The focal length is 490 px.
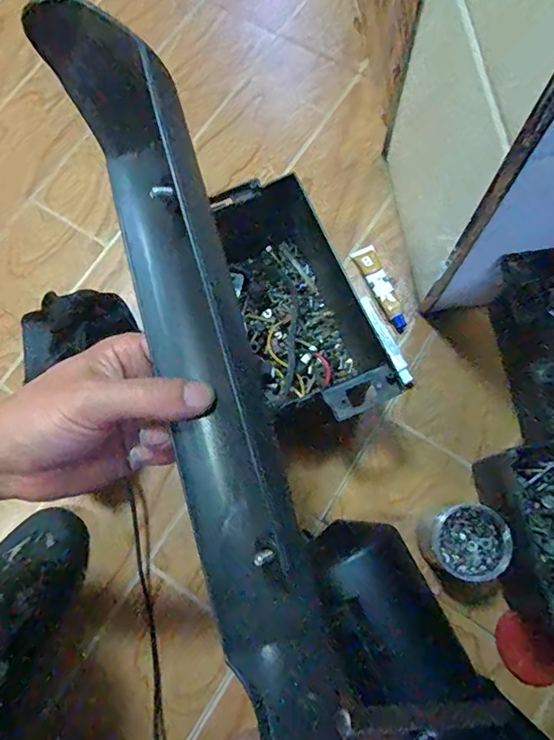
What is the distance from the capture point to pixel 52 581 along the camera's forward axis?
1.818 feet

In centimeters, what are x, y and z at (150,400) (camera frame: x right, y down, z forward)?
(-6.4, 1.5, 24.9)

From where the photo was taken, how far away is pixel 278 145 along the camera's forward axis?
2.392 ft

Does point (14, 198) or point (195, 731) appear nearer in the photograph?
point (195, 731)

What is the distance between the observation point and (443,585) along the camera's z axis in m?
0.56

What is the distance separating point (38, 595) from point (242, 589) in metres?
0.40

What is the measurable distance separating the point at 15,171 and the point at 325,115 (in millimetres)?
472

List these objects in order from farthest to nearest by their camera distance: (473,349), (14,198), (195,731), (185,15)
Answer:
(185,15)
(14,198)
(473,349)
(195,731)

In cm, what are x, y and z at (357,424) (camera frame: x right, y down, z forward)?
(9.9, 6.8, 61.3)

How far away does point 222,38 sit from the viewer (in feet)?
2.61

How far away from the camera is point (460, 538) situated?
515mm

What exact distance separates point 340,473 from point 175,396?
1.269 ft

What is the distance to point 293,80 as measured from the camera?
2.526 ft

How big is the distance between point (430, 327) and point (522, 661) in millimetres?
392

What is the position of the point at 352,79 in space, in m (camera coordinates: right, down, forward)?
(0.117, -0.447, 0.760)

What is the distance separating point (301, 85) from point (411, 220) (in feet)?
0.96

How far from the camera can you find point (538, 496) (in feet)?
1.65

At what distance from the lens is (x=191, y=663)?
544 millimetres

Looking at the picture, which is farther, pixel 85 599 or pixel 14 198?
pixel 14 198

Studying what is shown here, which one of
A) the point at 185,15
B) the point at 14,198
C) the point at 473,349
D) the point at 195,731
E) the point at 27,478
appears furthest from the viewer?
the point at 185,15

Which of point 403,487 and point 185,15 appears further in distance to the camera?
point 185,15

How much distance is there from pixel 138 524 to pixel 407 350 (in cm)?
39.6

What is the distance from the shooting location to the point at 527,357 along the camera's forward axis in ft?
1.97
